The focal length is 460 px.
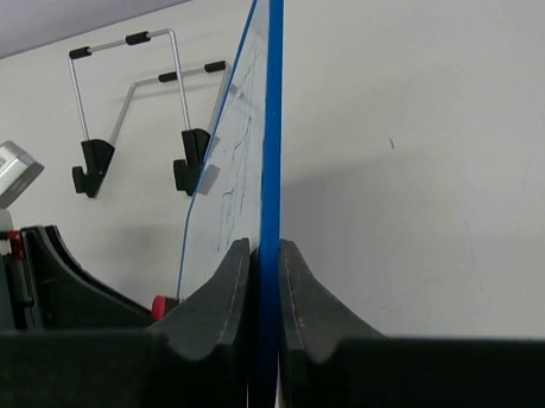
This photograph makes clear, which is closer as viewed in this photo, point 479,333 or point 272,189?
point 272,189

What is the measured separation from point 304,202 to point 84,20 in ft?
1.93

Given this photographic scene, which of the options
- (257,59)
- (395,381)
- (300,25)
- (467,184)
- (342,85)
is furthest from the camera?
(300,25)

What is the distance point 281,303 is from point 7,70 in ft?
2.98

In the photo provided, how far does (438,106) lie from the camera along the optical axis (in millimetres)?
407

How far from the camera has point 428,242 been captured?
35.2 centimetres

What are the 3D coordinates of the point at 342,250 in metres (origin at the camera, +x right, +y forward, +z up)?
(0.057, 0.379, -0.038)

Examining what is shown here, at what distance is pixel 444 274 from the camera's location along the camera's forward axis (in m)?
0.34

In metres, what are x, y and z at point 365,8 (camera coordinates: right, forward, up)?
(0.102, 0.508, 0.216)

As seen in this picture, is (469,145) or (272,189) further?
(469,145)

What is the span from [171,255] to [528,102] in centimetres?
34.2

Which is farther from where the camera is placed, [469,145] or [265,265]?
[469,145]

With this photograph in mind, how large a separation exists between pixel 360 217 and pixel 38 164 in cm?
25.0

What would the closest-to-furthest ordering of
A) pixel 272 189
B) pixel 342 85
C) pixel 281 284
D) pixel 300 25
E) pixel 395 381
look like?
pixel 395 381 < pixel 281 284 < pixel 272 189 < pixel 342 85 < pixel 300 25

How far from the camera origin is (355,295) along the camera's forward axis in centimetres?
35.6

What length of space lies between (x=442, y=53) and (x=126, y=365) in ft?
1.51

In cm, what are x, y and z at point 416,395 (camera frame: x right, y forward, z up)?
(0.9, 3.0, -1.2)

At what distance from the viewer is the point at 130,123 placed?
1.908 ft

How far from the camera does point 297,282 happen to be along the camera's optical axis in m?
0.10

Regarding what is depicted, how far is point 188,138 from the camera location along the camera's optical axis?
46.8cm

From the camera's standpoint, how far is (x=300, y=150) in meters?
0.45

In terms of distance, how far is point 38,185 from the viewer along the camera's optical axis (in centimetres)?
60.4
